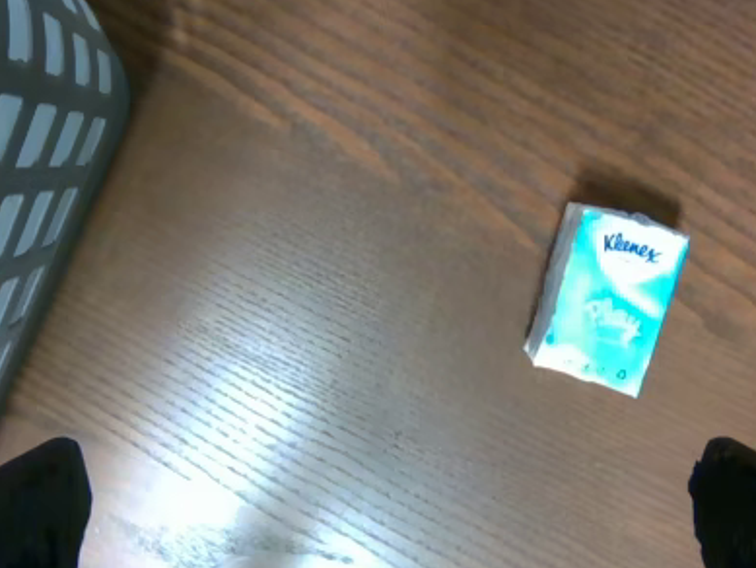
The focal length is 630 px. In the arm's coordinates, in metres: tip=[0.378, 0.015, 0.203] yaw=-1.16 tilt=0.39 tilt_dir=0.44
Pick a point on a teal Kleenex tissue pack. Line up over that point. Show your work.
Teal Kleenex tissue pack: at (618, 253)
Going straight down, the gripper lands at: (386, 291)
Offset right in the picture ≈ 0.100 m
Offset up in the picture ≈ 0.022 m
Picture right, in the arm's axes = (cos(yaw), sin(yaw)) = (cos(-1.16), sin(-1.16)) = (0.399, -0.917)
Picture up, in the arm's axes = (-sin(yaw), cos(yaw)) = (0.917, 0.399)
Move = offset right * picture right + offset up * picture up = 0.100 * (0.399, -0.917) + 0.022 * (0.917, 0.399) = (0.060, -0.083) m
New position = tip + move = (0.378, 0.015) + (0.060, -0.083) = (0.438, -0.068) m
Length of the move = sqrt(0.060^2 + (-0.083)^2) = 0.102 m
Lined up already (within 0.02 m)? 0.102 >= 0.02, so no
